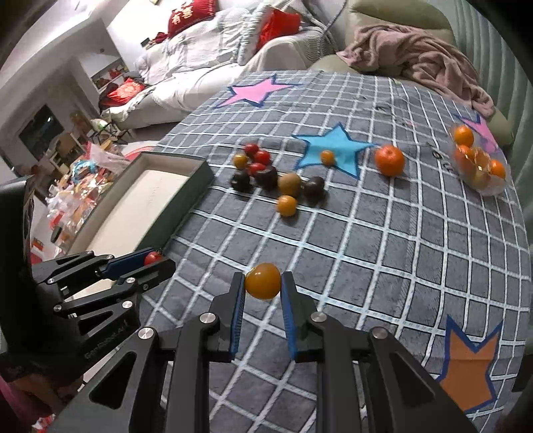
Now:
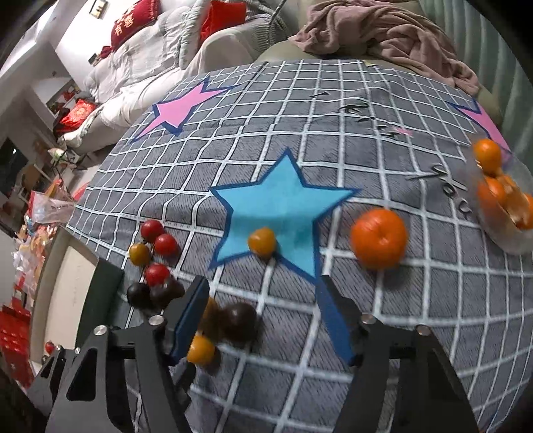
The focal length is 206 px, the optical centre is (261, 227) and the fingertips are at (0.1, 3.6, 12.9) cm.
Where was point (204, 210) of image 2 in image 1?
[291, 142]
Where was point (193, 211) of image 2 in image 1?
[283, 142]
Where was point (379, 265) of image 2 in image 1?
[390, 172]
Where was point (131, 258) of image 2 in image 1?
[234, 162]
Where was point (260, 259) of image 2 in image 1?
[325, 166]
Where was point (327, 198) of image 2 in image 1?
[363, 145]
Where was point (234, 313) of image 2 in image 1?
[314, 183]
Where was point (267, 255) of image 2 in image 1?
[329, 165]
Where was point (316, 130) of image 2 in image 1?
[357, 116]
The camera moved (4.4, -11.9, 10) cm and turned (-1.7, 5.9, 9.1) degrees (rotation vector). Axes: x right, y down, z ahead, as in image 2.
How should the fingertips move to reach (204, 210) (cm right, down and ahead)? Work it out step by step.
Match in image 1: (291, 142)
Lens distortion: too large to triangulate
Depth ≈ 17.3 cm
Right of the camera = (x - centre x) × depth / focal length = (204 - 261) × 17.3 / 206 = -4.8 cm
Down from the camera = (y - centre y) × depth / focal length = (210 - 227) × 17.3 / 206 = -1.4 cm
Offset = (right, down, depth) - fingertips = (-4.8, -1.4, 17.3) - (0.1, 3.6, 12.9) = (-4.9, -5.0, 4.4) cm
Between the fingers? no
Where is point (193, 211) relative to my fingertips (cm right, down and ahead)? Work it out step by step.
Match in image 1: (283, 142)
Lens distortion: too large to triangulate
Depth ≈ 17.7 cm
Right of the camera ≈ -6.1 cm
Down from the camera ≈ -1.4 cm
Offset = (right, down, depth) - fingertips = (-6.1, -1.4, 17.7) - (0.1, 3.6, 12.9) = (-6.2, -5.0, 4.8) cm
Between the fingers? no
